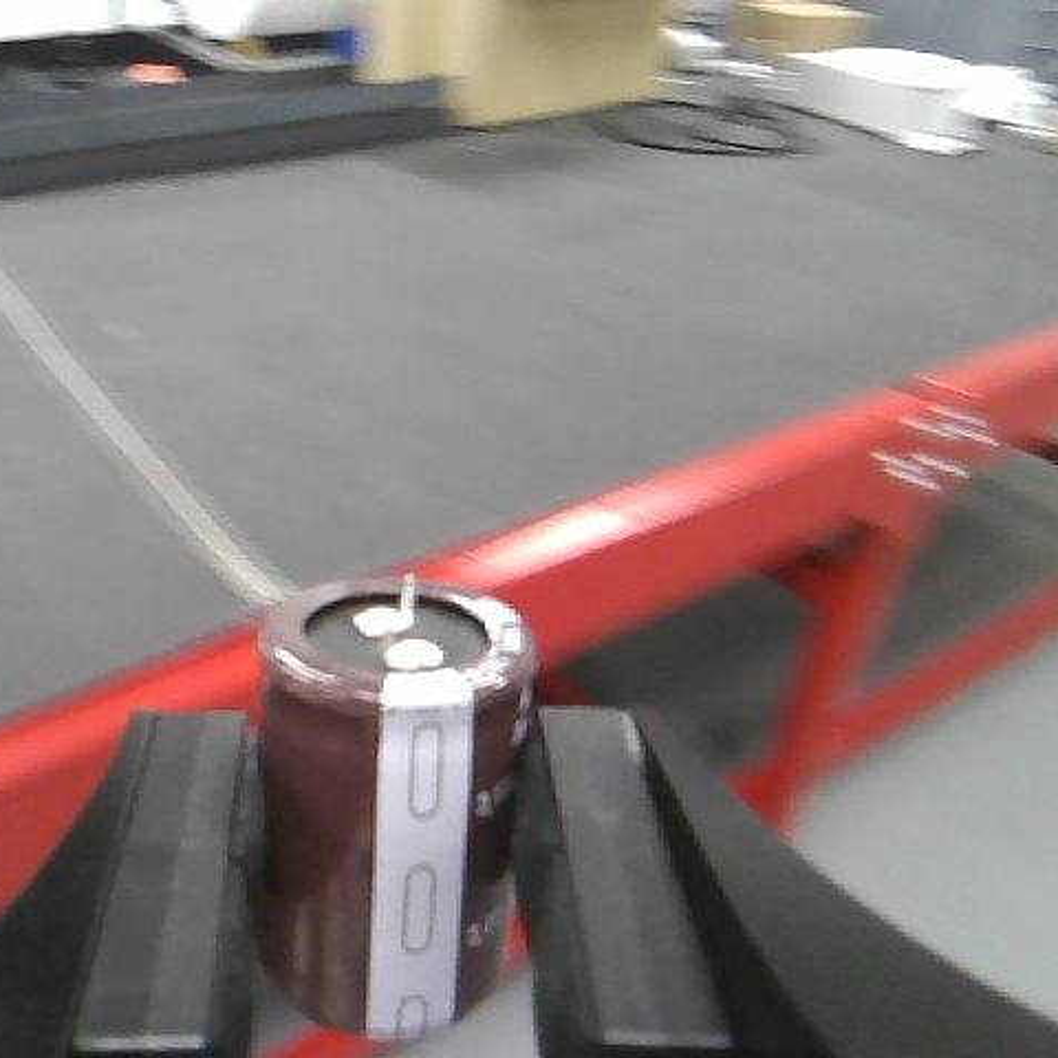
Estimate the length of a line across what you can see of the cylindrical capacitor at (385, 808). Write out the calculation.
True size ≈ 2.4 cm
Edge pixels: (267, 808), (510, 808)
Size in pixels = 510 − 267 = 243 px
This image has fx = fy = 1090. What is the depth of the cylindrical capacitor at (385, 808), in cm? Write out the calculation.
Depth = focal length × true size ÷ size in pixels = 1090 × 2.4 ÷ 243 = 10.8 cm
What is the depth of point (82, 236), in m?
1.221
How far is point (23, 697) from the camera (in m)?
0.581
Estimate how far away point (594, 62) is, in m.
1.561
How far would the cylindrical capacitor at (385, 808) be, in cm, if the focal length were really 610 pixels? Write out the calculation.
Depth = focal length × true size ÷ size in pixels = 610 × 2.4 ÷ 243 = 6.0 cm
